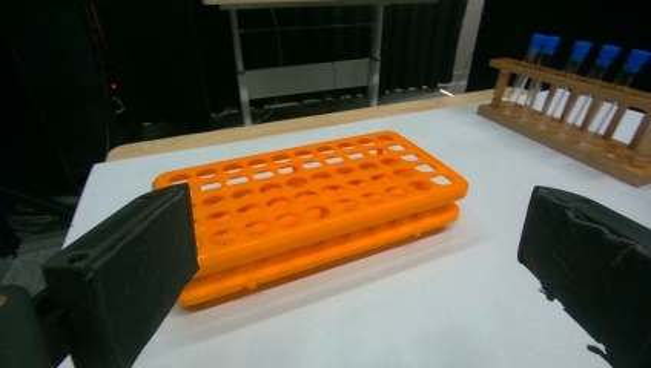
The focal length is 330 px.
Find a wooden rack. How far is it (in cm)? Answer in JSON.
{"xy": [621, 158], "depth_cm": 38.0}
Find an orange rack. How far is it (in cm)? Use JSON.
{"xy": [304, 206], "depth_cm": 24.9}
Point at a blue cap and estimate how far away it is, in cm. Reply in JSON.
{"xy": [608, 51], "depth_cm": 37.0}
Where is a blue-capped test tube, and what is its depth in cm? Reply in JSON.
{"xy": [539, 37], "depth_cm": 43.3}
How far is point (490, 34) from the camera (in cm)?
141.0
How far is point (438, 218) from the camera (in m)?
0.28
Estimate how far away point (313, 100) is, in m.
2.35
